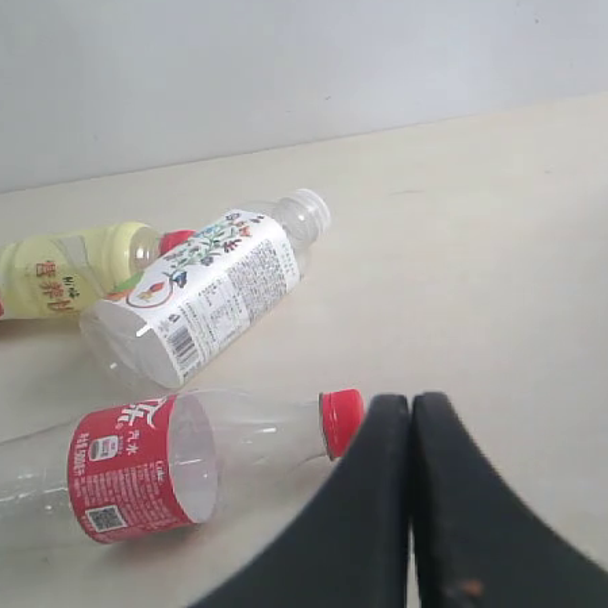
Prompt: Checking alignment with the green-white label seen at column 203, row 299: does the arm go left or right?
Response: Left

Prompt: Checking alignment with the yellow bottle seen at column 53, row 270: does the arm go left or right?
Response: Left

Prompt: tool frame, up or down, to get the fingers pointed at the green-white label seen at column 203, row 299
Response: Down

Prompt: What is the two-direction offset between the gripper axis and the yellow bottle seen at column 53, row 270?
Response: Left: 22.8 cm, down: 9.0 cm

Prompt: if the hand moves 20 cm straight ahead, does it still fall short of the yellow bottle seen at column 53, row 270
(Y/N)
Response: Y

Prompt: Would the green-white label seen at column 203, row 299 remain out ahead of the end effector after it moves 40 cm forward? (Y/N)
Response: N

